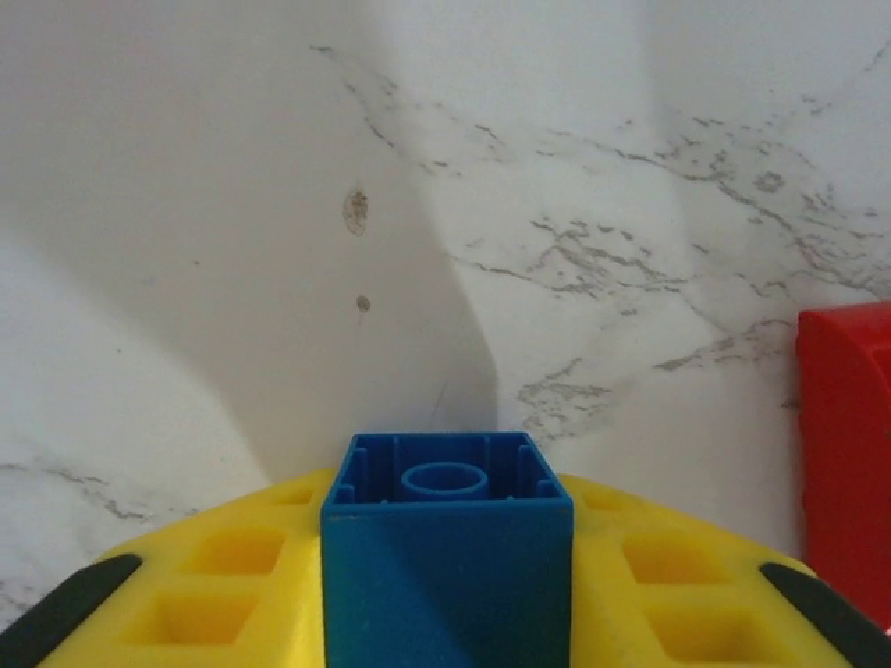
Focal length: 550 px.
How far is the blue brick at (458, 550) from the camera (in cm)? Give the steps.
Real size ≈ 3.2 cm
Endpoints: (322, 550), (571, 550)
Size in pixels = 571 − 322 = 249 px
Depth = focal length × real size / size in pixels = 550 × 3.2 / 249 = 7.1 cm
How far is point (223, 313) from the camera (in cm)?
9.3
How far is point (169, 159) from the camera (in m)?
0.090
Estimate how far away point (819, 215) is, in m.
0.105
